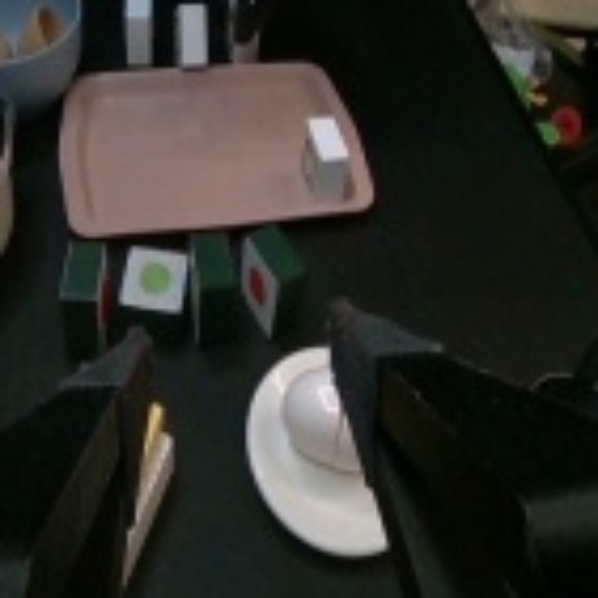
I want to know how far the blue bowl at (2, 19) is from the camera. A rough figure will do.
562 mm

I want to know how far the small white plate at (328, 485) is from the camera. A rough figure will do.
385 mm

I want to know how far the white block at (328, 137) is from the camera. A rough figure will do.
520 mm

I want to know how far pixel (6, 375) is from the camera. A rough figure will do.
404 mm

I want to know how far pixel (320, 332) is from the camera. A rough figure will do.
460 mm

